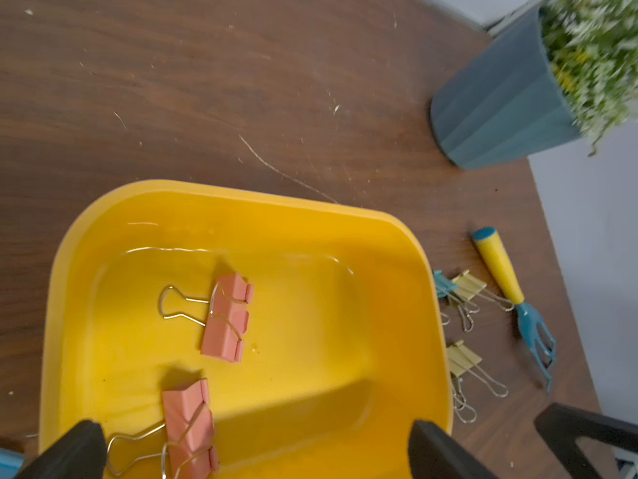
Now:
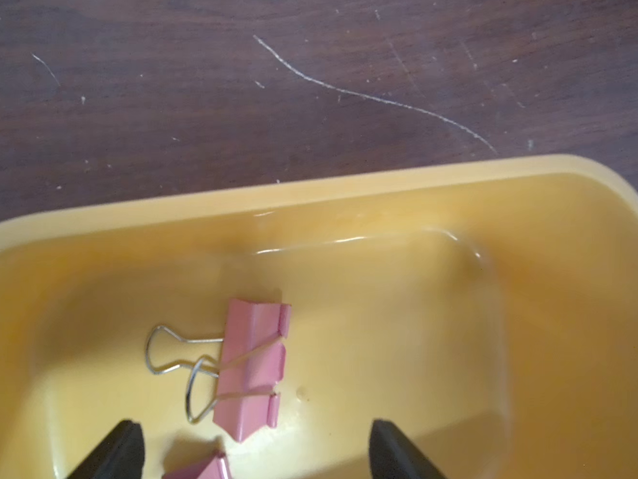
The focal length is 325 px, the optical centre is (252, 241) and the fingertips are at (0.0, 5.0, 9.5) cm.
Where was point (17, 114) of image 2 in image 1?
[99, 142]
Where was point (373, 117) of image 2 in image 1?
[299, 191]
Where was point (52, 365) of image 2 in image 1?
[96, 303]
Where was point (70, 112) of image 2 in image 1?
[131, 148]
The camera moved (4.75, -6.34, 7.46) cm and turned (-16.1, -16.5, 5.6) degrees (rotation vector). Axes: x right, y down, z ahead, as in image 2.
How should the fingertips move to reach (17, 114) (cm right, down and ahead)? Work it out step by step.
Match in image 1: (99, 142)
Lens distortion: small
Without the rotation = (99, 142) rotated by (16.1, 16.5, -5.6) degrees = (178, 58)
Parallax in x = 178 - 17 = 161 px
Pixels from centre = 178 - 252 = -74 px
Depth = (focal length * move right - pixels from centre * move ahead) / parallax = (325 * 4.75 - (-74) * 7.46) / 161 = (1543.75 - (-552.04)) / 161 = 2095.79 / 161 = 13.0 cm
Right of the camera: about -9.4 cm
Down from the camera: about -4.8 cm
From the fingertips = (right, down, depth) - fingertips = (-9.4, -4.8, 13.0) - (0.0, 5.0, 9.5) = (-9.4, -9.8, 3.5) cm
Is that point where the fingertips would close? no
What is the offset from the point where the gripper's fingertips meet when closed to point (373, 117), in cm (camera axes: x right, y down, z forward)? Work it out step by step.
Match in image 1: (299, 191)
Lens distortion: small
Without the rotation = (299, 191) rotated by (16.1, 16.5, -5.6) degrees = (401, 70)
Parallax in y = 70 - 117 = -47 px
Pixels from centre = 70 - 241 = -171 px
Depth = (focal length * move down - pixels from centre * move ahead) / parallax = (325 * (-6.34) - (-171) * 7.46) / (-47) = (-2060.5 - (-1275.66)) / (-47) = -784.84 / (-47) = 16.7 cm
Right of the camera: about 6.2 cm
Down from the camera: about -6.0 cm
From the fingertips = (right, down, depth) - fingertips = (6.2, -6.0, 16.7) - (0.0, 5.0, 9.5) = (6.2, -11.0, 7.2) cm
Is that point where the fingertips would close? no
